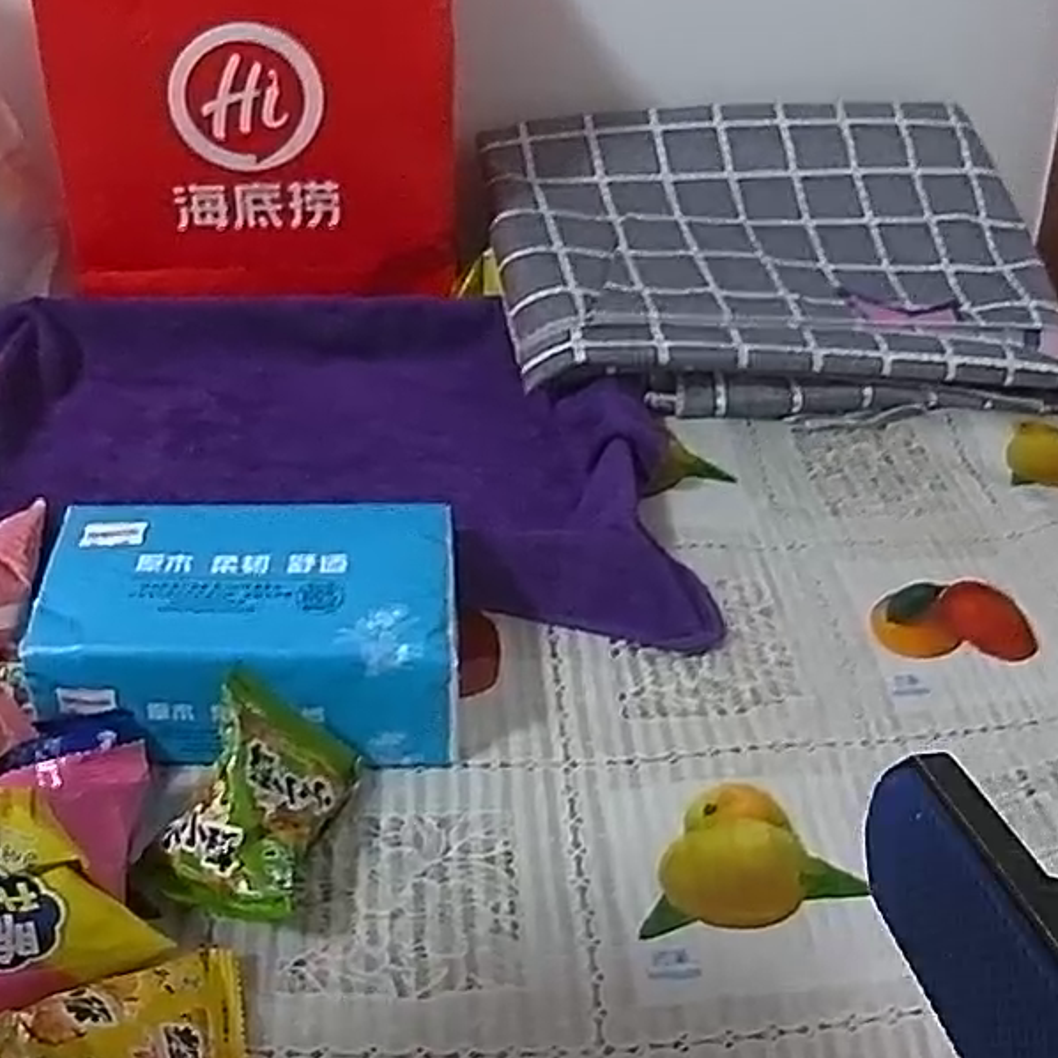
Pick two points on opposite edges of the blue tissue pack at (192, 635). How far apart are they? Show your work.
Real size ≈ 15.6 cm
Endpoints: (22, 635), (455, 635)
Size in pixels = 455 − 22 = 433 px
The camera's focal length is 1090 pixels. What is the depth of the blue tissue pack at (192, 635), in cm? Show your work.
Depth = focal length × real size ÷ size in pixels = 1090 × 15.6 ÷ 433 = 39.3 cm
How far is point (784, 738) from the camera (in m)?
0.393
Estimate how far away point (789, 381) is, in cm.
55.8
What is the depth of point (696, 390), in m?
0.561
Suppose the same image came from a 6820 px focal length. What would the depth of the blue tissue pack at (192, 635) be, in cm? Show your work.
Depth = focal length × real size ÷ size in pixels = 6820 × 15.6 ÷ 433 = 245.7 cm
